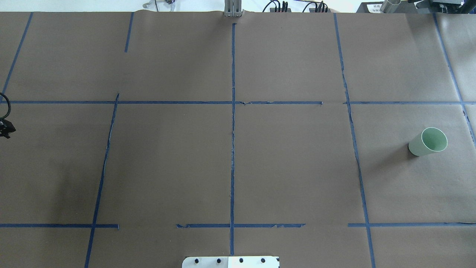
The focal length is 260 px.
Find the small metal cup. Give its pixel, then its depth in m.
(388, 6), 1.075 m
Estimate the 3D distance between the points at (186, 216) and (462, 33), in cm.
124.3
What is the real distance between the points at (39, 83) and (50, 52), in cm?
13.6
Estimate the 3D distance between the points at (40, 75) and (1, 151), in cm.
29.1
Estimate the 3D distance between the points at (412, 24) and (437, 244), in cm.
80.9
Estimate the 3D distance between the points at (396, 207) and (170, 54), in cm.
92.1
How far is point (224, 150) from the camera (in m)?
0.833
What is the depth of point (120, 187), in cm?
79.2
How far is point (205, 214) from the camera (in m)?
0.766
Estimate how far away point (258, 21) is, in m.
1.025
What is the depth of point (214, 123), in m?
0.867
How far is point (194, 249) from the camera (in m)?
0.732
